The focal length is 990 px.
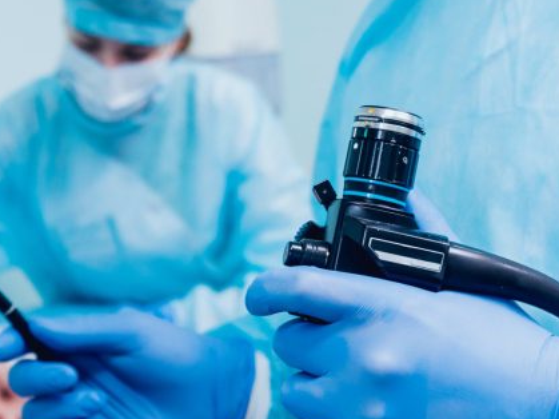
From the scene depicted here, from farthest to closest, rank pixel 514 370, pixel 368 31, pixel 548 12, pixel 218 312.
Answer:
1. pixel 218 312
2. pixel 368 31
3. pixel 548 12
4. pixel 514 370

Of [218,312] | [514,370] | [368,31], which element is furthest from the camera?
[218,312]

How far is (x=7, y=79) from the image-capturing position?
2.31 metres

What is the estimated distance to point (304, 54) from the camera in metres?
3.06

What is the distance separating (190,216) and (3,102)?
453 mm

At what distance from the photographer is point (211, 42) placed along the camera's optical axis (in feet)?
8.42

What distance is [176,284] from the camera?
2038mm

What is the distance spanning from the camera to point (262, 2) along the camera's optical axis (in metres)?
2.69

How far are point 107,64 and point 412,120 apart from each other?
1.35 metres

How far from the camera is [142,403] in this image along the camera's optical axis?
90 centimetres

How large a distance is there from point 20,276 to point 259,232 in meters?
0.63

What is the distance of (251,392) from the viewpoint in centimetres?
90

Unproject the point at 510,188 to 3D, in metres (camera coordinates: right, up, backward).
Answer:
(0.18, 0.02, -0.79)

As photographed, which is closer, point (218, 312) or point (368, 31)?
point (368, 31)

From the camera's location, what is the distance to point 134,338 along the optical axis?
87 centimetres

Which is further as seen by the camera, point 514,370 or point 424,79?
point 424,79

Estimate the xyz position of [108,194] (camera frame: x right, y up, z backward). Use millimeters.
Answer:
(-339, 30, -1959)

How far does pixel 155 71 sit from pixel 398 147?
1361 millimetres

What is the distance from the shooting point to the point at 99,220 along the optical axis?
195cm

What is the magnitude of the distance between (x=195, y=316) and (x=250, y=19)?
1089 mm

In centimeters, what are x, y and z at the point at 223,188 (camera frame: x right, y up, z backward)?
(-11, 4, -200)

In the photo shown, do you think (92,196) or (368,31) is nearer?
(368,31)

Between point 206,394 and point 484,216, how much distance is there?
30 cm
